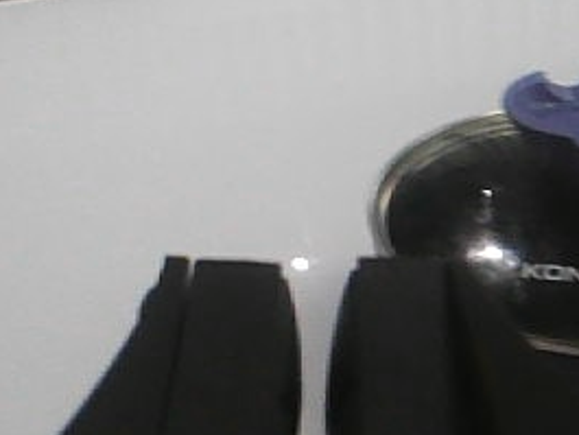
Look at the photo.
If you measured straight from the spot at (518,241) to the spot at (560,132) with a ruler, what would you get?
~4.7 cm

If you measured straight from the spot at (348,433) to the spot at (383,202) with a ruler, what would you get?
~35.0 cm

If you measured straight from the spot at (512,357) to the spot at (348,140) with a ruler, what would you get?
~57.4 cm

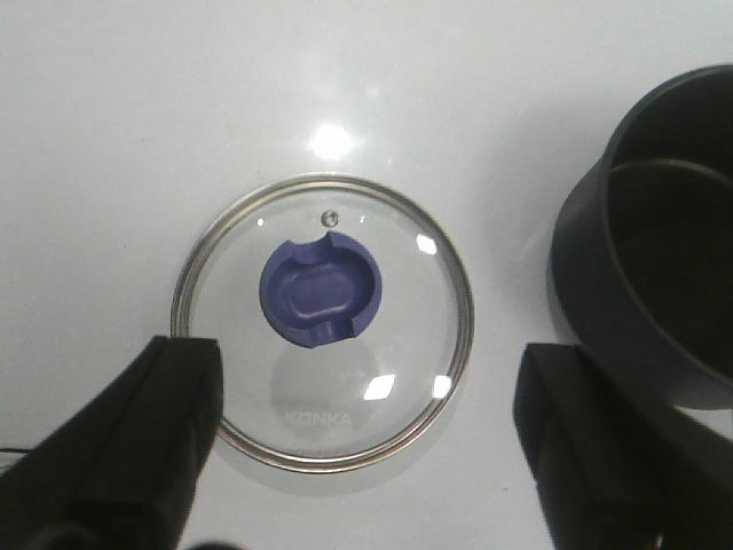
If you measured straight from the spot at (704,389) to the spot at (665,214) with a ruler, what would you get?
~14.7 cm

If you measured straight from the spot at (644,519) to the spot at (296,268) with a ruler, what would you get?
~22.9 cm

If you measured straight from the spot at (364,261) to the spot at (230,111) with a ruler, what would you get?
~15.9 cm

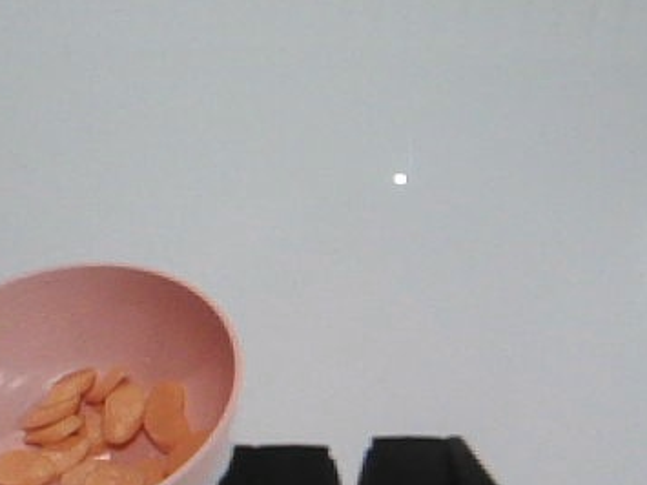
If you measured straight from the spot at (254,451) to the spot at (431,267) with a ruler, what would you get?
~38.0 cm

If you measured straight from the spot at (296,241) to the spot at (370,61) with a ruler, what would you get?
~21.0 cm

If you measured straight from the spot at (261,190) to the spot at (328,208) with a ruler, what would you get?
~4.4 cm

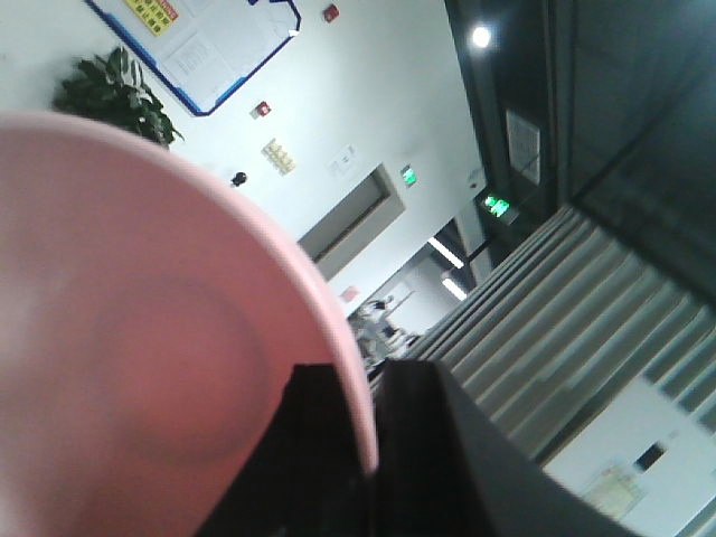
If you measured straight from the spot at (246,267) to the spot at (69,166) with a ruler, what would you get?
~4.5 cm

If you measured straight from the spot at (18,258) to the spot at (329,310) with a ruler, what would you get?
~8.7 cm

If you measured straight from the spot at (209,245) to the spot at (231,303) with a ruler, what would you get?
~1.9 cm

